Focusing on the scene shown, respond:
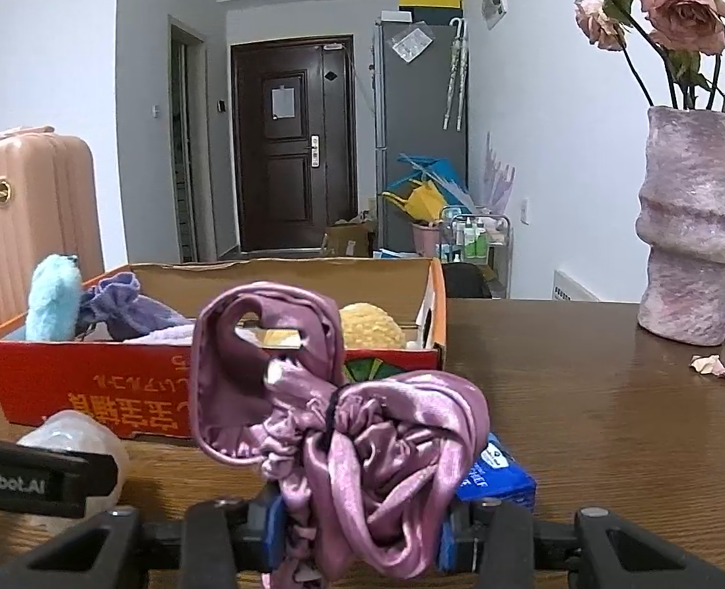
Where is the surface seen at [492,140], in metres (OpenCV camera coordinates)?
(0.614, -0.748, 2.215)

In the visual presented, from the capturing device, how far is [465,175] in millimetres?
2902

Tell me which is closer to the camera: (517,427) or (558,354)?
(517,427)

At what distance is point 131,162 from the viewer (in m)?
2.630

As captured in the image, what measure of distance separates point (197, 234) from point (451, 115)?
2183mm

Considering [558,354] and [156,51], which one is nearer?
[558,354]

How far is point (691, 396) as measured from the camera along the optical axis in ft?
1.063

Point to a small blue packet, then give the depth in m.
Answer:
(496,471), 0.211 m

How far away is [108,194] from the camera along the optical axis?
252.1 cm

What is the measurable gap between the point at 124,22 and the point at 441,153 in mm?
2088

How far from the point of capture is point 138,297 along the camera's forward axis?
13.76 inches

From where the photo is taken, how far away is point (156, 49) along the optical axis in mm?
2833

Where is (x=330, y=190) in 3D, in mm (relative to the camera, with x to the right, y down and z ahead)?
(-307, -1014, 4707)

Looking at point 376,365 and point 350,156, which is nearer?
point 376,365

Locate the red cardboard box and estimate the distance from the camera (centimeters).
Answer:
(94, 389), 27.4 centimeters

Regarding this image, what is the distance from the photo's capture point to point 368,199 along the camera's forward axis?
4735mm

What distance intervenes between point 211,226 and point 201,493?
155.15 inches

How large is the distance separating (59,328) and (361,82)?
15.105 ft

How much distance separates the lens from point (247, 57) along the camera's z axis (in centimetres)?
432.0
